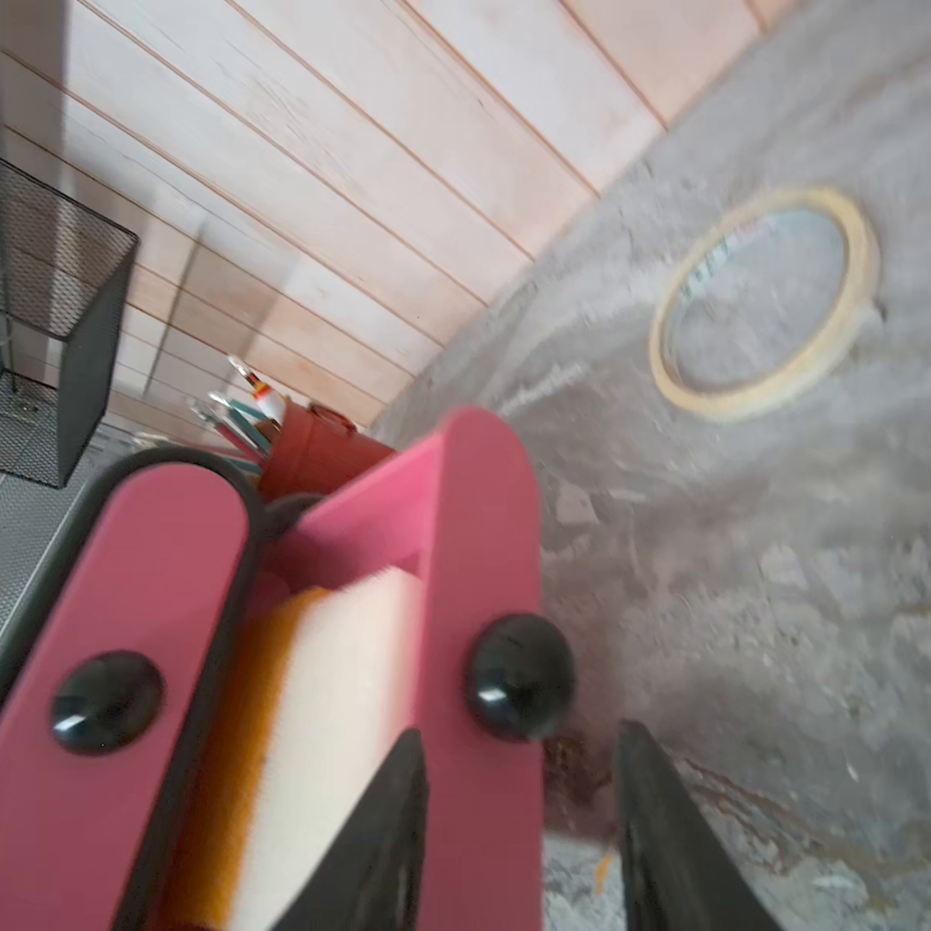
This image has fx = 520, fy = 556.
Q1. The tape roll @ (740, 402) is the target. How far do I shift sideways and vertically to align? (in cm) Use a full sentence.
A1. Aligning the claw with the tape roll @ (740, 402) in the gripper's frame takes 7.8 centimetres right and 2.0 centimetres up.

Q2. If I'm looking through this camera, how far away is the tape roll @ (740, 402)? (in cm) Use a full sentence.
A2. Seen from the camera, the tape roll @ (740, 402) lies at a depth of 19.3 centimetres.

